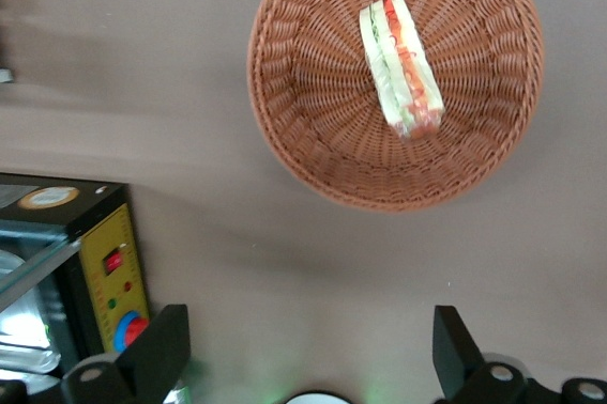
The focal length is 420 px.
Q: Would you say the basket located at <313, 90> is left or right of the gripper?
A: Left
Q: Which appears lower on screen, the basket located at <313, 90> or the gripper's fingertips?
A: The gripper's fingertips
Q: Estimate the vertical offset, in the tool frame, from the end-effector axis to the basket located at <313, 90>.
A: 10.0 centimeters up
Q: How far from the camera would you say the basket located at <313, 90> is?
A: 47.0 centimeters
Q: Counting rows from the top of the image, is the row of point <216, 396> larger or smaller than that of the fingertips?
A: Larger
